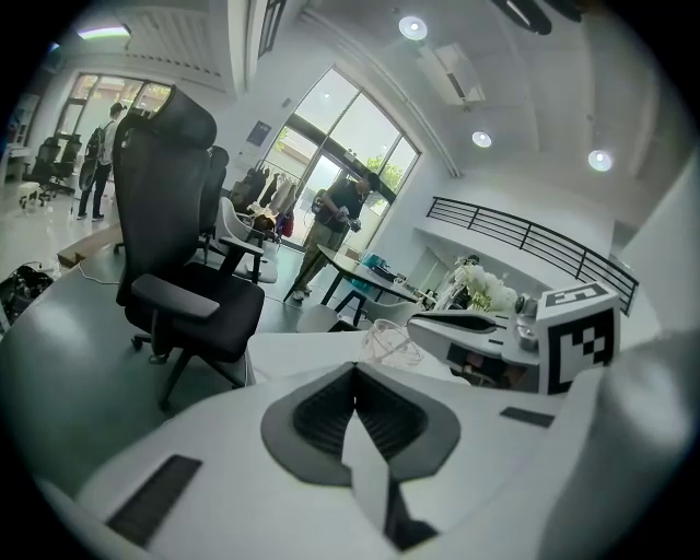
<question>What depth would a depth sensor at the camera report for the surface at (366, 247) (metres)? Leave out the unit.</question>
<answer>4.93</answer>
<question>what is distance of the surface at (401, 133) to the camera
Answer in metres. Leave out the unit.</question>
<answer>3.63</answer>
<question>Tell me the distance between the camera and the surface at (290, 205). Answer in metres. Leave out the unit.</question>
<answer>2.99</answer>
<question>How far does the surface at (302, 154) lie from the point of view of this shot (metres)? Leave out the unit.</question>
<answer>2.96</answer>
